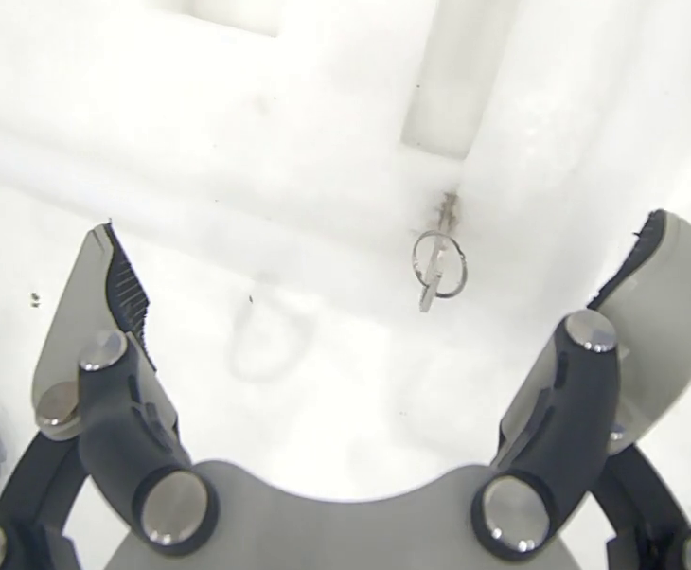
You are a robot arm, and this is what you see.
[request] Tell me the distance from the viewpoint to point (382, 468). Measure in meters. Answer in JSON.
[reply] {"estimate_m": 0.248}
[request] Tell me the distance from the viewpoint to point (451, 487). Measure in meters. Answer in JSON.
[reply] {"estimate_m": 0.067}
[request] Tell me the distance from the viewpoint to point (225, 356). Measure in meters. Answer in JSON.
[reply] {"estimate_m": 0.244}
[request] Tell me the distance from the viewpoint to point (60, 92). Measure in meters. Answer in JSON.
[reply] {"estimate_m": 0.164}
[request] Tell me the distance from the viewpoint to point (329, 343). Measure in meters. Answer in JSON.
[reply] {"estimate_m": 0.224}
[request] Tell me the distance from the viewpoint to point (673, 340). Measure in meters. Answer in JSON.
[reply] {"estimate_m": 0.082}
